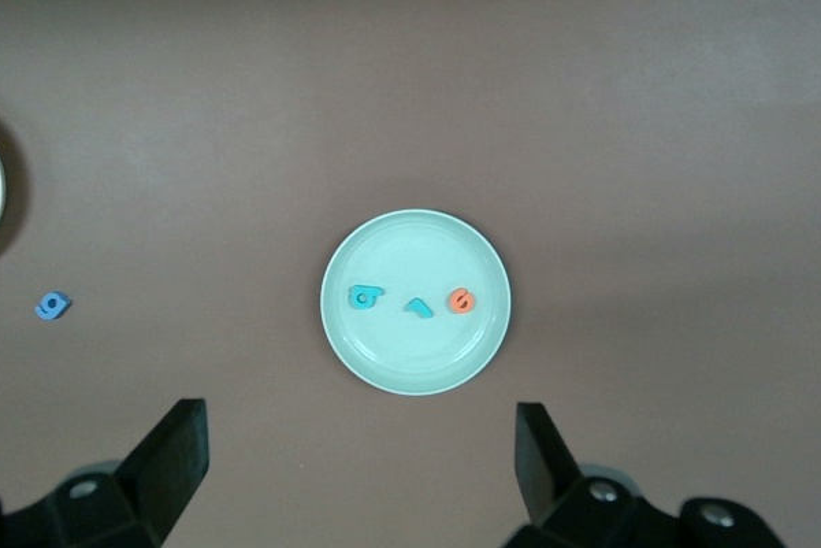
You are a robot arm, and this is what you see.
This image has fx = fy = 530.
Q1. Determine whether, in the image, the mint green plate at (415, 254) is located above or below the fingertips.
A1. above

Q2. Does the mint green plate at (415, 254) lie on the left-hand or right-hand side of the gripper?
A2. right

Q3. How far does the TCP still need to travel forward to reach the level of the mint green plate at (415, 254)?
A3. roughly 40.9cm

